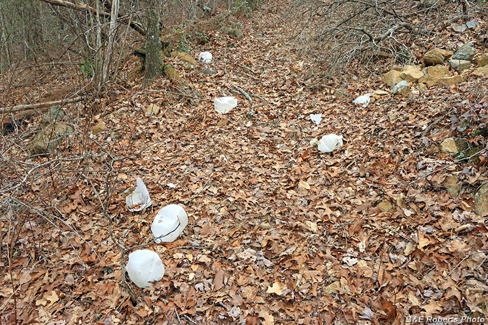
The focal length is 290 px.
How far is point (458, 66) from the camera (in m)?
4.934
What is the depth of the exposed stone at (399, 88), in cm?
496.9
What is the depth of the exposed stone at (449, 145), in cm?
337.3
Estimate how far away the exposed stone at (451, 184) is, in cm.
301.4
